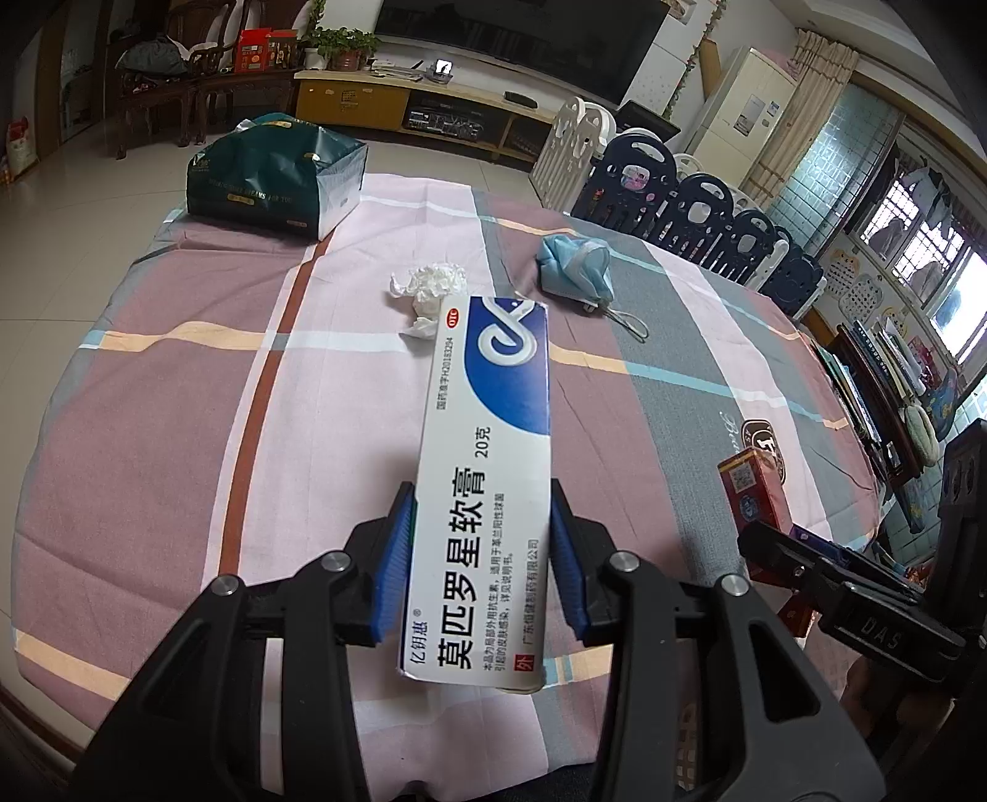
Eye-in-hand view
Hey, how wide's the ointment box @ (488, 482)? -> around 40mm
Depth check: which is nearer the camera, the ointment box @ (488, 482) or the desk @ (185, 432)? -> the ointment box
